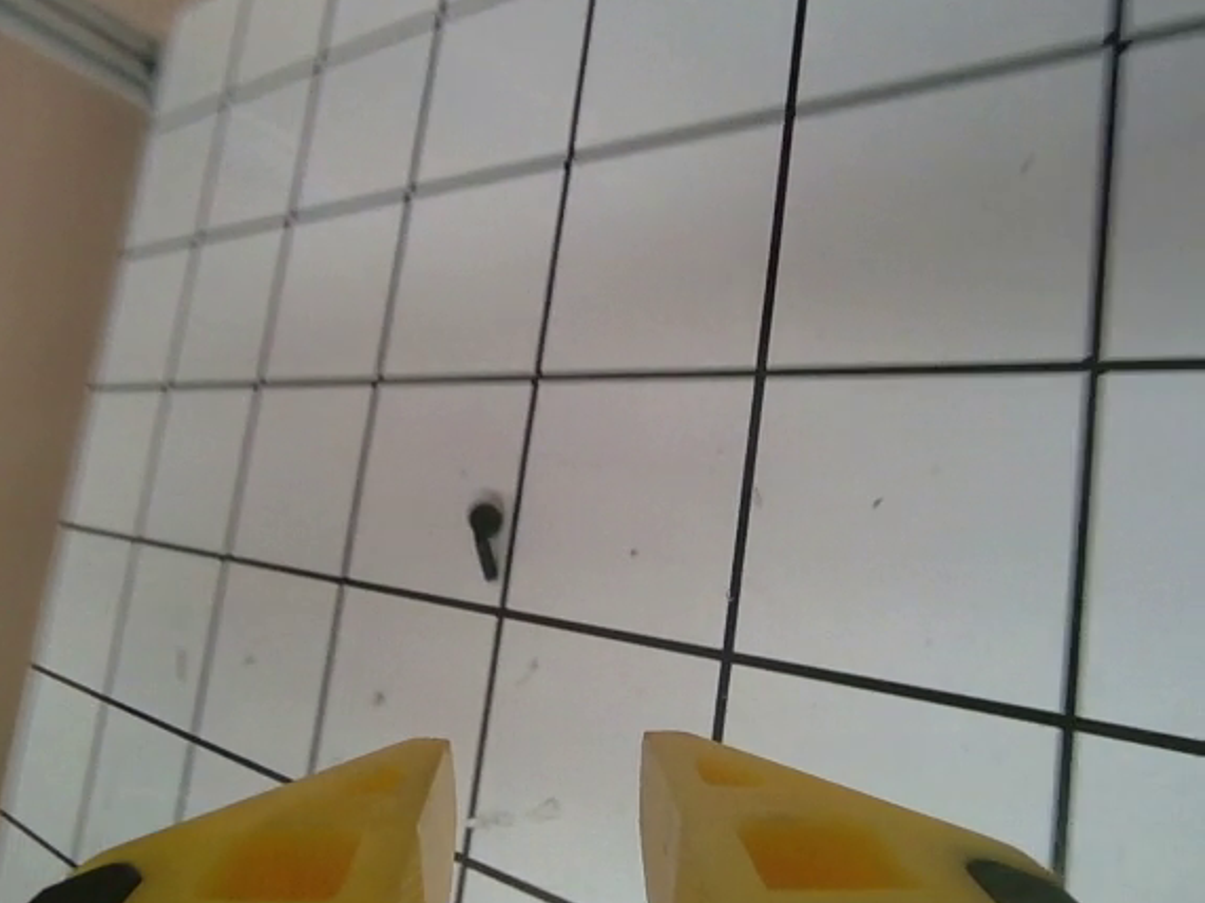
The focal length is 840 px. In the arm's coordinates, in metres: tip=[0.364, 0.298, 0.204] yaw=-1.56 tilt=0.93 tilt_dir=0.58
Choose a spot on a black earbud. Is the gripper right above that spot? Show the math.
Black earbud: pixel (484, 536)
Spot straight below the gripper: (937, 728)
Offset right in the image ≈ -0.163 m
Offset up in the image ≈ 0.078 m
Image right, in the arm's axes = (cos(yaw), sin(yaw)) = (cos(-1.56), sin(-1.56)) = (0.011, -1.000)
Image up, in the arm's axes = (-sin(yaw), cos(yaw)) = (1.000, 0.011)
Move = offset right · image right + offset up · image up = -0.163 · (0.011, -1.000) + 0.078 · (1.000, 0.011) = (0.076, 0.164) m
Goal = tip + move = (0.364, 0.298) + (0.076, 0.164) = (0.440, 0.462) m
Length of the move = √(0.076² + 0.164²) = 0.181 m
Lined up (within 0.02 m)? 0.181 ≥ 0.02, so no
